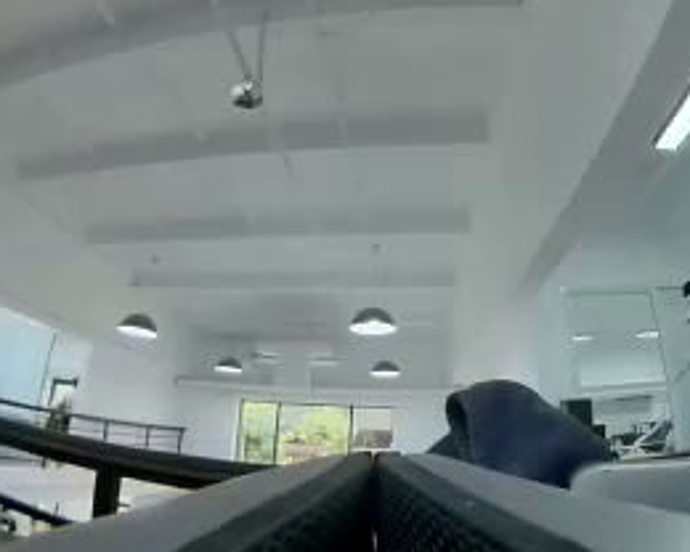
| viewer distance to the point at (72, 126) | 4041 mm. |
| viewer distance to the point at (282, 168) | 4751 mm. |
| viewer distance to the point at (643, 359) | 3745 mm. |
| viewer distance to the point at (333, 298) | 7048 mm. |
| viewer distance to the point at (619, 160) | 2087 mm. |
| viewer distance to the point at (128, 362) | 6971 mm. |
